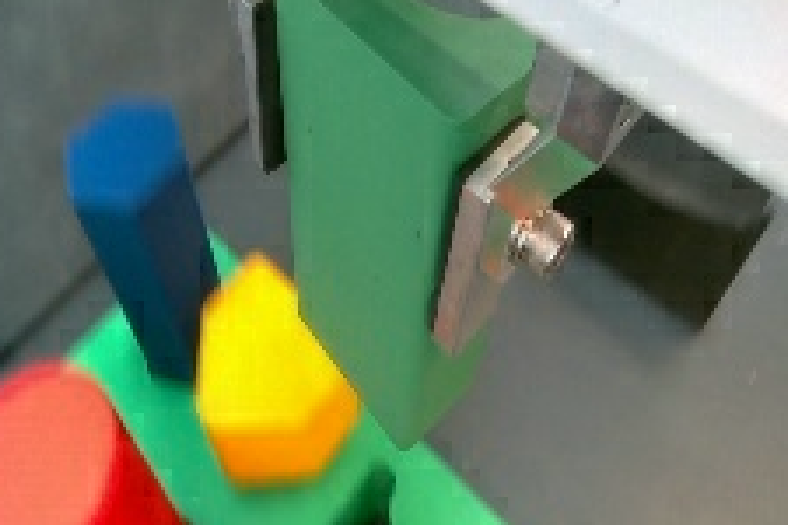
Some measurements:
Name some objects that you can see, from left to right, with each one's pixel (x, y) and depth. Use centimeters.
1. blue hexagonal prism: [131, 194], 20.5 cm
2. yellow block: [274, 407], 21.8 cm

